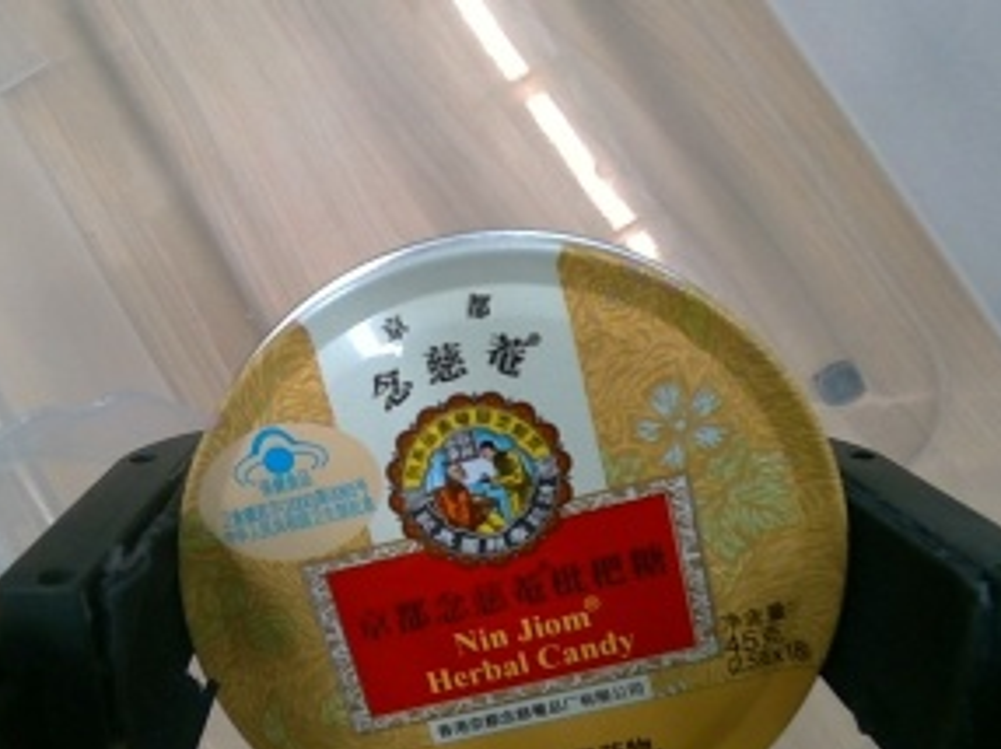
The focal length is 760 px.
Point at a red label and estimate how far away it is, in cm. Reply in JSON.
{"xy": [460, 631], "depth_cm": 7.0}
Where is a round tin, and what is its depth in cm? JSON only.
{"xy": [512, 533], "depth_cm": 6.8}
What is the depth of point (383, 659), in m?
0.07
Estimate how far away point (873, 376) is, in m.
0.19
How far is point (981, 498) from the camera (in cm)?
19.1
